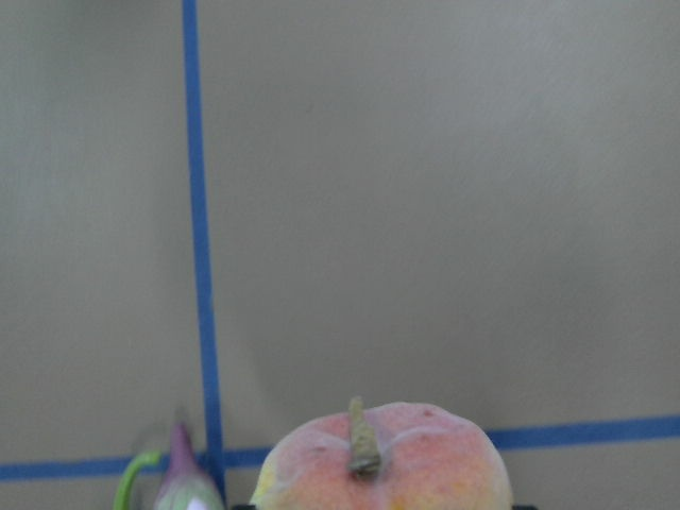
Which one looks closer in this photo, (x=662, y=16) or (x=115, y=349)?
(x=662, y=16)

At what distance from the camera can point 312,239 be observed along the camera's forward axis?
27.3 centimetres

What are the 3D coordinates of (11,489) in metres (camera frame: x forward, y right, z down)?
(0.294, -0.199, 0.143)

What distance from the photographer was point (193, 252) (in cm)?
28.9

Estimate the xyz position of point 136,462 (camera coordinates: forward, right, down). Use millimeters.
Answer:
(262, -109, 112)

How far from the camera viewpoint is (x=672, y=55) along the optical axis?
0.797 ft

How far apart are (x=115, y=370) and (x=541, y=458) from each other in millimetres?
237

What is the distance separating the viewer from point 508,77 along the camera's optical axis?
261 millimetres

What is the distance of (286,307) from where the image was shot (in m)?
0.271

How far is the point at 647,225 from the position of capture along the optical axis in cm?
23.5

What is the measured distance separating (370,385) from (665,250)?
15.7cm

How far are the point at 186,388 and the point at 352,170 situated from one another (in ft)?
0.507

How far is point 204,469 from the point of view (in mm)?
268

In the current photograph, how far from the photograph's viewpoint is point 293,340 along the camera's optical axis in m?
0.267

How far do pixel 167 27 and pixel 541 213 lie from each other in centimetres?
25.6

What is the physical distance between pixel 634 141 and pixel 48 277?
345mm

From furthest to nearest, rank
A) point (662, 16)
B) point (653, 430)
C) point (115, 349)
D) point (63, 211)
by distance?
1. point (63, 211)
2. point (115, 349)
3. point (662, 16)
4. point (653, 430)

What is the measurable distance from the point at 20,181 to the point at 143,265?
0.114m

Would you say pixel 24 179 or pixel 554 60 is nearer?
pixel 554 60

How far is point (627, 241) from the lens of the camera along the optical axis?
0.775 ft

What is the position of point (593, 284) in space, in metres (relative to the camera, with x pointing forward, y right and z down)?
(0.237, 0.122, 0.015)

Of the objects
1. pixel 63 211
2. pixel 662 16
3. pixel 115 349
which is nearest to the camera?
pixel 662 16
